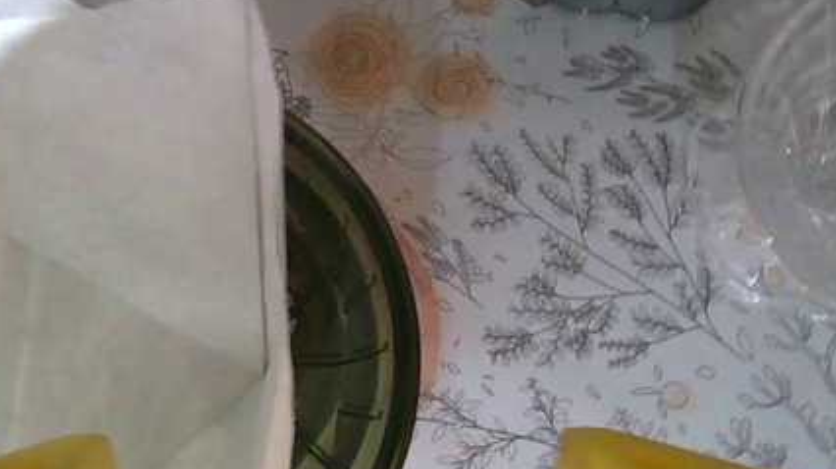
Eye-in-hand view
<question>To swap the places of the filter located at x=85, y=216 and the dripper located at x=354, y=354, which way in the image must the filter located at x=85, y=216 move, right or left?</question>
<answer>Right.</answer>
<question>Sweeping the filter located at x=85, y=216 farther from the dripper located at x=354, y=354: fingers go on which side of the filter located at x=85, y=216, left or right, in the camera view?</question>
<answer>Right.</answer>
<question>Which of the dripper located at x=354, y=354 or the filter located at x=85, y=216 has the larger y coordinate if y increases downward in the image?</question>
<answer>The dripper.</answer>
